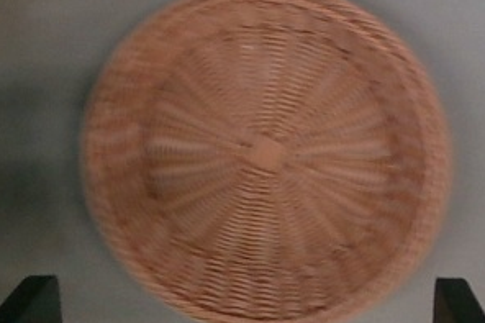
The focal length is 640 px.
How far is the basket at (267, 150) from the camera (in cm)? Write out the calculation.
Actual span: about 29.1 cm
Opposite edges: (84, 158), (449, 158)
Apparent span = 449 - 84 = 365 px
Distance = focal length * actual span / apparent span = 640 * 29.1 / 365 = 51.0 cm
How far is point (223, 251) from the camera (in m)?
0.56
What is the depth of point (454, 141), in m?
0.55
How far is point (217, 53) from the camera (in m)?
0.54
